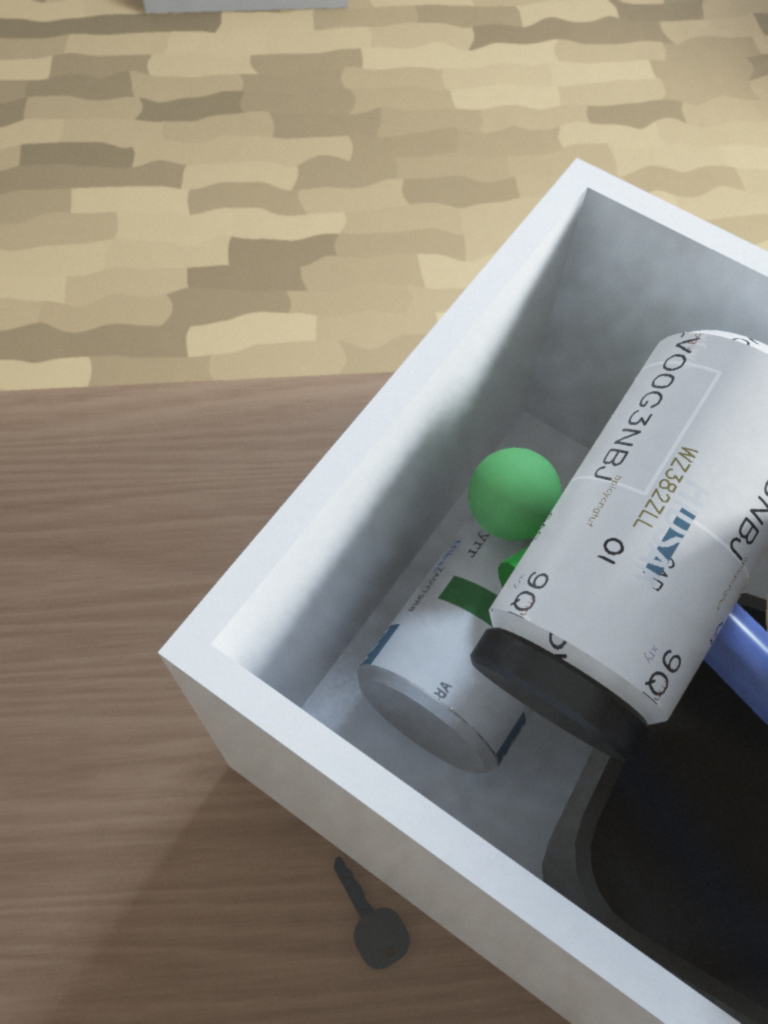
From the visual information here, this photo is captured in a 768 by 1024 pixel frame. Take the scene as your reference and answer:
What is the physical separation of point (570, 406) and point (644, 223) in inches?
5.38

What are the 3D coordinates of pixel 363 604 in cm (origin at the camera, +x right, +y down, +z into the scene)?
(-1.0, 4.4, 44.3)

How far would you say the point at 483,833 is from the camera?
0.42 meters

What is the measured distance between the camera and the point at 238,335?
4.469 feet

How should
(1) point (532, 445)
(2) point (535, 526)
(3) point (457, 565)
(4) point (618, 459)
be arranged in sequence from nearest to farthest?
1. (4) point (618, 459)
2. (2) point (535, 526)
3. (3) point (457, 565)
4. (1) point (532, 445)

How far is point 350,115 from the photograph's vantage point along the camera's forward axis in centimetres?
157.1

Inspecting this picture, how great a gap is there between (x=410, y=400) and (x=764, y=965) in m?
0.29

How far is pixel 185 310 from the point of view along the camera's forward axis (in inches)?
54.36

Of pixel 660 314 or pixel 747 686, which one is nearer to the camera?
pixel 747 686

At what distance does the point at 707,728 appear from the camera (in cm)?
44.5

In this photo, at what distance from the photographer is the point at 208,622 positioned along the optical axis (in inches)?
11.48

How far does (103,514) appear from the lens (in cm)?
49.6

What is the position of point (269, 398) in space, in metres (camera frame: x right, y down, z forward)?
(-0.065, -0.065, 0.531)

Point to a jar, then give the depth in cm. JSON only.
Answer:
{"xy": [642, 548], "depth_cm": 31.0}

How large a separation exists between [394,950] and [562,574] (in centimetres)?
19.6

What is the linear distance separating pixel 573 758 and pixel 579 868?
0.09 metres

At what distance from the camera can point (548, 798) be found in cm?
43.2

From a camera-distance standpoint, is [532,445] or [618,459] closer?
[618,459]
